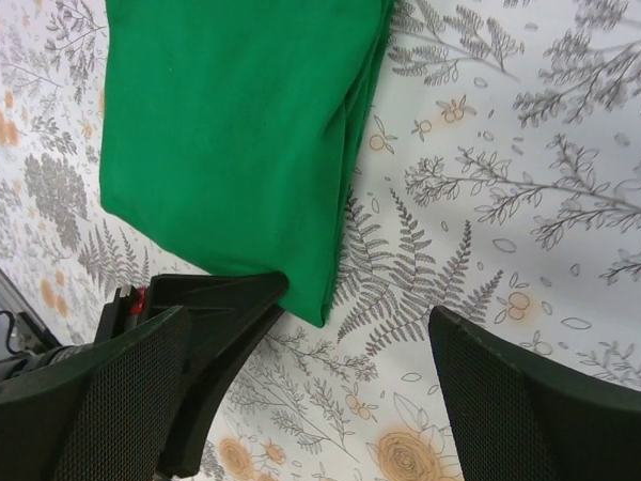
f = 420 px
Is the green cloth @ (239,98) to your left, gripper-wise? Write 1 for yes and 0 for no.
1
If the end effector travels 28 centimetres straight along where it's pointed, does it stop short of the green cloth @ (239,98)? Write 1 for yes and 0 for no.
0
